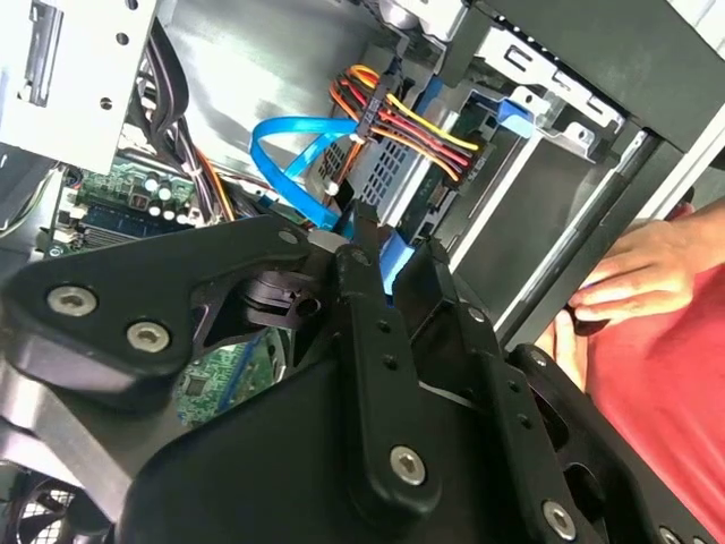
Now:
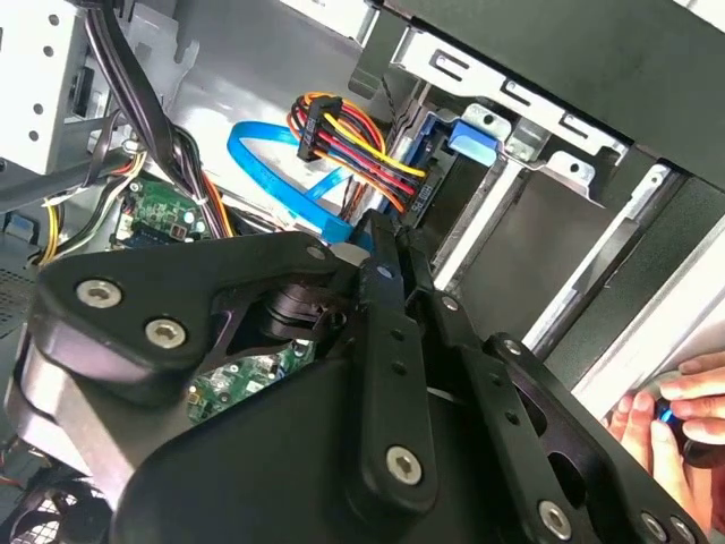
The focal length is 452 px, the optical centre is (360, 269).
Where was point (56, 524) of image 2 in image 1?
[58, 523]
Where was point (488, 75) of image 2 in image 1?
[545, 66]
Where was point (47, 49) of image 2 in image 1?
[120, 36]
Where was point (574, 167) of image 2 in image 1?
[581, 134]
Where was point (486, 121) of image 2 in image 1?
[527, 100]
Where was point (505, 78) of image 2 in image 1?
[556, 69]
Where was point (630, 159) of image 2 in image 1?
[626, 128]
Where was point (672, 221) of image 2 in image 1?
[647, 173]
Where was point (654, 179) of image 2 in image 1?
[636, 142]
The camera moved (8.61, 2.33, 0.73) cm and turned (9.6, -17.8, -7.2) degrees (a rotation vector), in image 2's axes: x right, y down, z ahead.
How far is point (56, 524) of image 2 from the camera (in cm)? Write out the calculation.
Same point in image 1: (58, 523)
Lens distortion: small
Corrected for the turn = (58, 523) rotated by (-9.6, 17.8, 7.2) degrees = (181, 552)
Disparity in x = 181 - 56 = 125 px
Pixels from centre = 181 - 360 = -179 px
Depth = (focal length × move right - pixels from centre × move ahead) / disparity = (452 × 8.61 - (-179) × 0.73) / 125 = (3891.72 - (-130.67)) / 125 = 4022.39 / 125 = 32.2 cm
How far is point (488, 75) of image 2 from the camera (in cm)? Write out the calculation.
Same point in image 1: (545, 66)
Lens distortion: small
Corrected for the turn = (545, 66) rotated by (-9.6, 17.8, 7.2) degrees = (746, 157)
Disparity in x = 746 - 488 = 258 px
Pixels from centre = 746 - 360 = 386 px
Depth = (focal length × move right - pixels from centre × move ahead) / disparity = (452 × 8.61 - 386 × 0.73) / 258 = (3891.72 - 281.78) / 258 = 3609.94 / 258 = 14.0 cm
